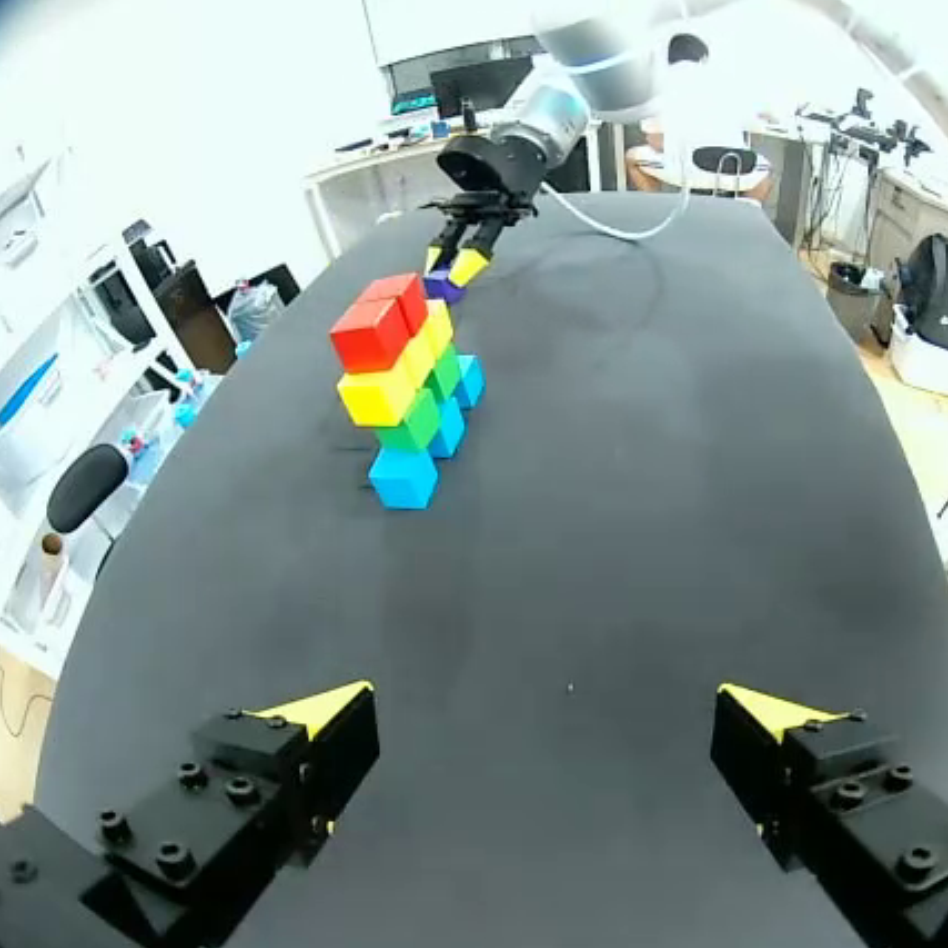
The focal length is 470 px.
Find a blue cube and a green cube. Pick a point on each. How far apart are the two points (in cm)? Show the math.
Blue cube: pixel (400, 476), depth ~ 27.1 cm
Green cube: pixel (420, 422), depth ~ 27.1 cm
Gap in the image plane ~ 3.4 cm
Depth gap = 27.1 - 27.1 = 0.0 cm
Total distance = sqrt(gap in the image plane**2 + depth gap**2) = sqrt(3.4**2 + 0.0**2) = 3.4 cm
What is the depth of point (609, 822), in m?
0.176
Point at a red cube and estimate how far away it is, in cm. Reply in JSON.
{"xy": [371, 331], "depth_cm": 21.6}
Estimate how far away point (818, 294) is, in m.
0.414
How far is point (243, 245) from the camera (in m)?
1.883
